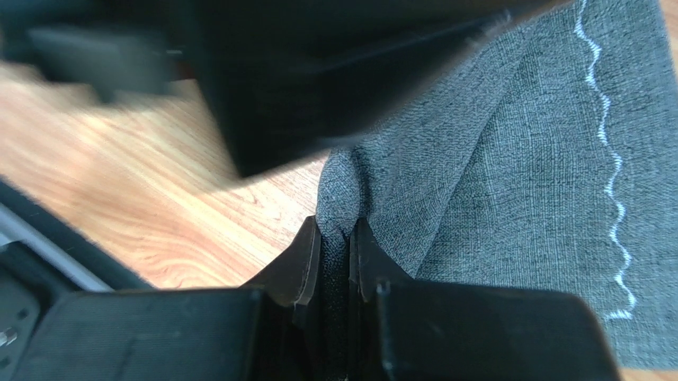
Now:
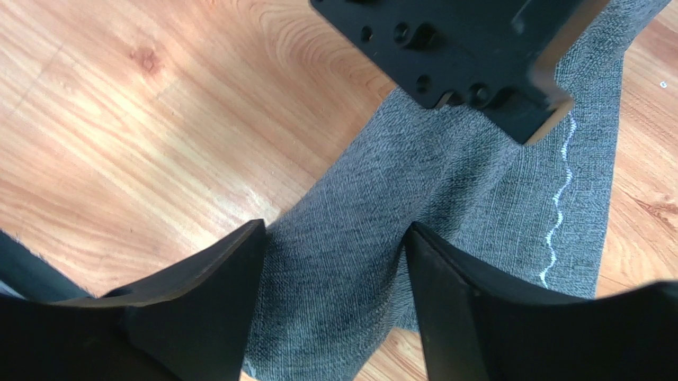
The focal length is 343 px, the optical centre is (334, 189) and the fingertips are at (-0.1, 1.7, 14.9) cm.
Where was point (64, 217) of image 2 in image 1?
[106, 208]
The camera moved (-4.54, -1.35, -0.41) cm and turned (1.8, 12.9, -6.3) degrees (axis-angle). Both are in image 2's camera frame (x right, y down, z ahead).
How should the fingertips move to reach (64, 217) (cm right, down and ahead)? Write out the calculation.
Same point in image 1: (106, 208)
Lens distortion: small
Without the rotation = (106, 208) rotated by (-1.8, -12.9, 6.3) degrees = (-30, 189)
Shift in x = -30 - 64 = -94 px
Pixels from centre = -30 - 334 = -364 px
Depth = (focal length * move right - pixels from centre * move ahead) / shift = (343 * (-4.54) - (-364) * (-0.41)) / (-94) = (-1557.22 - 149.24) / (-94) = -1706.46 / (-94) = 18.2 cm
Right of the camera ≈ -14.6 cm
Down from the camera ≈ 1.5 cm
Offset = (right, down, depth) - fingertips = (-14.6, 1.5, 18.2) - (-0.1, 1.7, 14.9) = (-14.5, -0.2, 3.3) cm
Between the fingers? no
